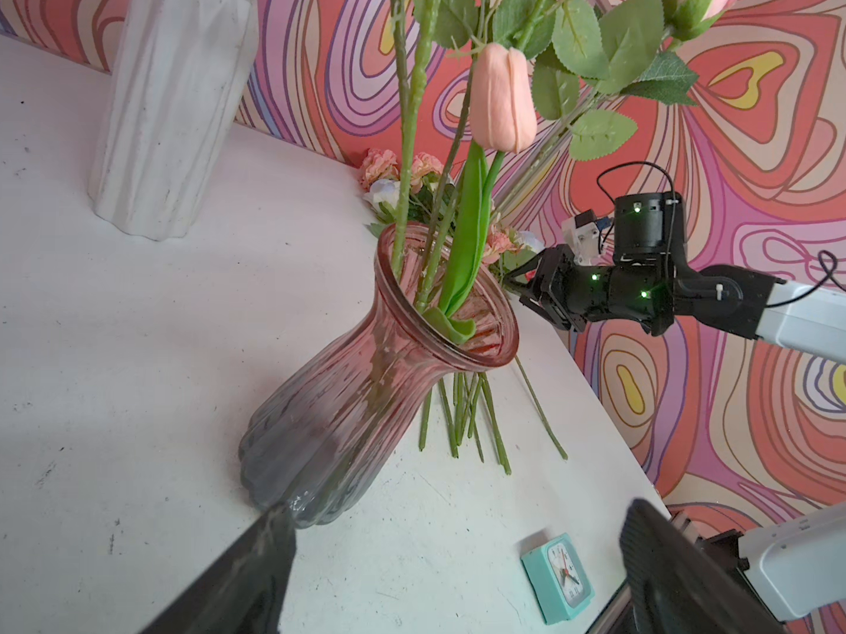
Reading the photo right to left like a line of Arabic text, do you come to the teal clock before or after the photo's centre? Before.
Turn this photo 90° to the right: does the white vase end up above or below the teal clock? Above.
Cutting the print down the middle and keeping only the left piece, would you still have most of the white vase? Yes.
